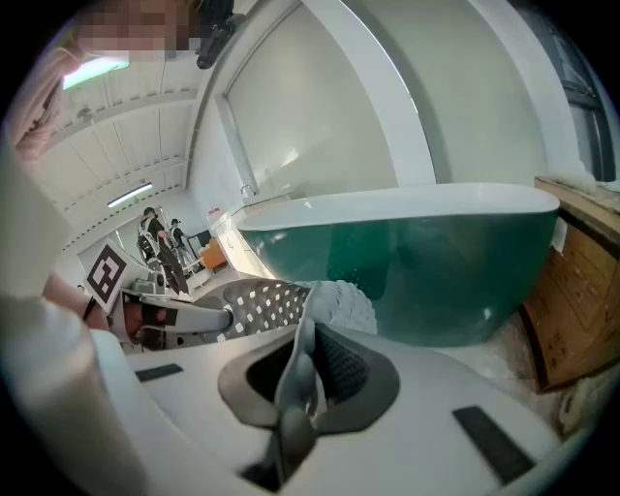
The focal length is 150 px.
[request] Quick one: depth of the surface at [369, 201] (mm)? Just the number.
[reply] 787
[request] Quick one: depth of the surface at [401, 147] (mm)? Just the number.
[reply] 623
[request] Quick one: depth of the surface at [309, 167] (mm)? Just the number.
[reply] 1161
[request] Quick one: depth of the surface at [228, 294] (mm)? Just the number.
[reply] 172
